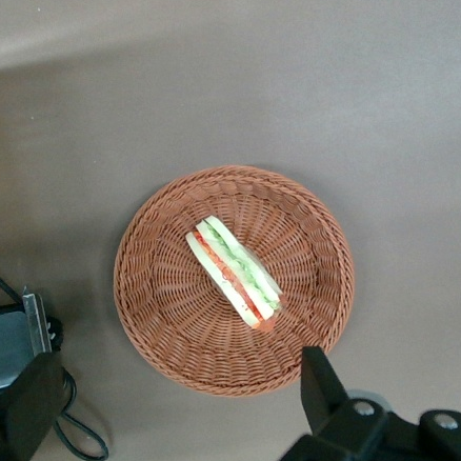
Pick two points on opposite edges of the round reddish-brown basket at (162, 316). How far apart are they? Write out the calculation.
Actual size ≈ 29.2 cm
Edge pixels: (144, 357), (321, 203)
Apparent size = √((321 - 144)² + (357 - 203)²) = 235 px
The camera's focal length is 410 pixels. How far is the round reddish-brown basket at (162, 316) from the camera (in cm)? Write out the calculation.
Depth = focal length × actual size / apparent size = 410 × 29.2 / 235 = 50.9 cm
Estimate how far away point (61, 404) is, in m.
0.144
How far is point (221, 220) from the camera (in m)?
0.522
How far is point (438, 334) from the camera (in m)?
0.565
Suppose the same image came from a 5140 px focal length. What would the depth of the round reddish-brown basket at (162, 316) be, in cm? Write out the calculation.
Depth = focal length × actual size / apparent size = 5140 × 29.2 / 235 = 638.7 cm
